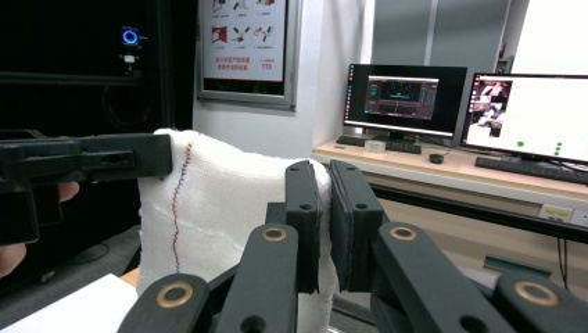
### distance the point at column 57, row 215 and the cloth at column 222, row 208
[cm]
10.3 centimetres.

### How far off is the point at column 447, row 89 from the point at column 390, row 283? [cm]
168.6 centimetres.

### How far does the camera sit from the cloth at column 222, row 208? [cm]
16.2 centimetres.

